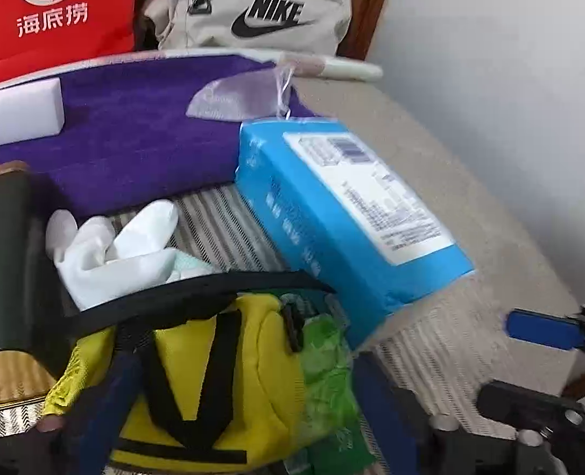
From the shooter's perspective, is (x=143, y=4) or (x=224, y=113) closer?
(x=224, y=113)

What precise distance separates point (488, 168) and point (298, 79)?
384 mm

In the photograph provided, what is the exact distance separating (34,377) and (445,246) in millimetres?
221

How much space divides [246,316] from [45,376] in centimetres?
9.2

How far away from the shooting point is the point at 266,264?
0.697 feet

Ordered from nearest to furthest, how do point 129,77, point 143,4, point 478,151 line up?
point 129,77 → point 143,4 → point 478,151

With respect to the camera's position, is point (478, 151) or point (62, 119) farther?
point (478, 151)

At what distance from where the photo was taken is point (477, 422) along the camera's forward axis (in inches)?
6.96

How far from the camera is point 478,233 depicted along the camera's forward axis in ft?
1.064

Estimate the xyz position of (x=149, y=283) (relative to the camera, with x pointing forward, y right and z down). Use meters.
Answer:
(0.145, -0.067, 0.021)

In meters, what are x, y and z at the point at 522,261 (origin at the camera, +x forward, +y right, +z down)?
(0.327, 0.280, 0.020)

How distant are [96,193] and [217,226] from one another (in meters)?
0.086

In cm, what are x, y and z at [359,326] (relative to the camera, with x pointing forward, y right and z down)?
(15.7, 3.4, 4.3)

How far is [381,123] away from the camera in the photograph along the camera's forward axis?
17.07 inches

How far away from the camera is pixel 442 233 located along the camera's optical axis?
0.617 feet

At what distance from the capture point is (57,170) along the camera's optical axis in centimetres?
16.5

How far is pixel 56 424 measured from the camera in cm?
5.6

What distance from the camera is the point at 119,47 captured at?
0.354m

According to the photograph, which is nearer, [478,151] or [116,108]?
[116,108]

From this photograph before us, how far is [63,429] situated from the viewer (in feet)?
0.183

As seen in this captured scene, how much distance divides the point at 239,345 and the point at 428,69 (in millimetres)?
681

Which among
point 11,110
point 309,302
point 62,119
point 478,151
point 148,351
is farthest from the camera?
point 478,151

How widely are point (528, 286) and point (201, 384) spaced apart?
1.177 ft
